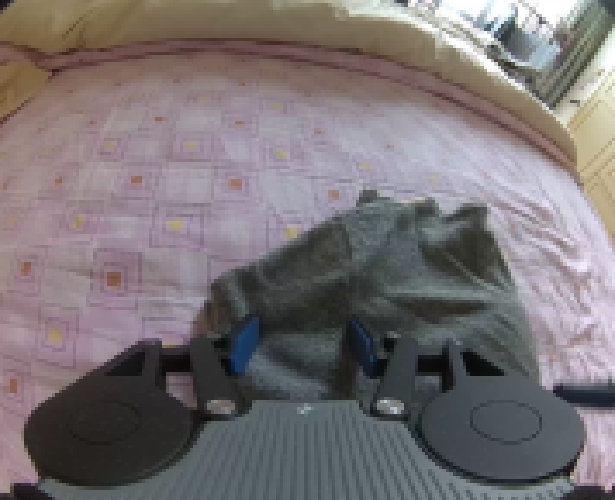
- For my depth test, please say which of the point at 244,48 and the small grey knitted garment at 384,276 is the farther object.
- Comparing the point at 244,48 with the small grey knitted garment at 384,276, the object at greater depth is the point at 244,48.
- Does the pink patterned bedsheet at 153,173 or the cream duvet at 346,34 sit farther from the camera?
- Of the pink patterned bedsheet at 153,173 and the cream duvet at 346,34, the one with the larger depth is the cream duvet.
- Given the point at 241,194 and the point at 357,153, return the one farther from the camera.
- Comparing the point at 241,194 with the point at 357,153, the object at greater depth is the point at 357,153.
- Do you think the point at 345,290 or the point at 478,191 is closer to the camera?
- Out of the point at 345,290 and the point at 478,191, closest to the camera is the point at 345,290.
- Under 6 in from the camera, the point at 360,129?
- No
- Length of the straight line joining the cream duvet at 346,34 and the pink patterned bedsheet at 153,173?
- The direct distance between the cream duvet at 346,34 and the pink patterned bedsheet at 153,173 works out to 14.5 in.
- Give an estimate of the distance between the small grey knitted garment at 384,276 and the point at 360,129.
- The direct distance between the small grey knitted garment at 384,276 and the point at 360,129 works out to 7.9 in.
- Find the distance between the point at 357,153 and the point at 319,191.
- distance from the point at 357,153 to the point at 319,191 is roughly 3.1 in
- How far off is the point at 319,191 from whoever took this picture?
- The camera is separated from the point at 319,191 by 9.3 in.
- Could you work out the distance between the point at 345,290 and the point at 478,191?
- Measured point to point, the point at 345,290 and the point at 478,191 are 10.4 in apart.
